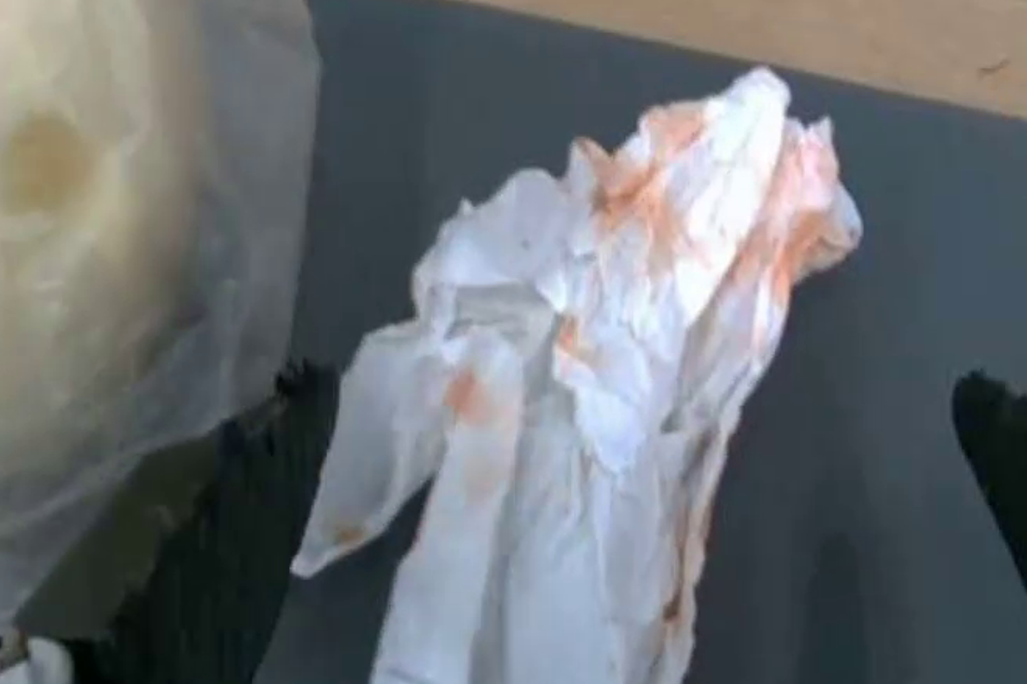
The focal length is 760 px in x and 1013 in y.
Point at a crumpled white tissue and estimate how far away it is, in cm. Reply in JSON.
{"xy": [571, 519], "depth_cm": 11.9}
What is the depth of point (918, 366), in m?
0.164
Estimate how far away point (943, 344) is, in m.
0.168
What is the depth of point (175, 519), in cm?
8.2
